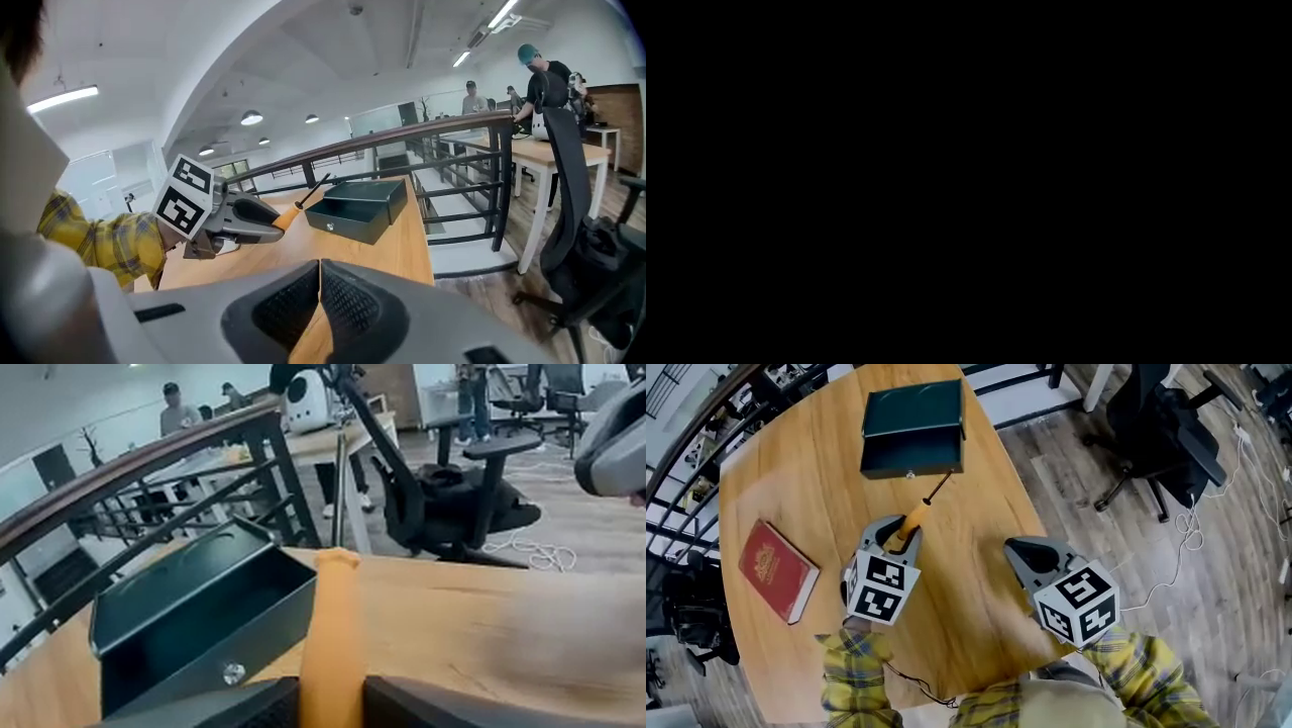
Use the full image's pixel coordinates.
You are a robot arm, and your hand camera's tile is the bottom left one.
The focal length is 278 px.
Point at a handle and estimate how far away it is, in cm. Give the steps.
Position in the image: (329, 671)
Endpoints: (299, 675), (366, 675)
Size in the image = 366 - 299 = 67 px
Actual size ≈ 2.5 cm
Distance = focal length * actual size / size in the image = 278 * 2.5 / 67 = 10.4 cm
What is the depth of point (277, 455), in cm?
114.2
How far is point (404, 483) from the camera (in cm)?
91.7
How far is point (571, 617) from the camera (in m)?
0.203
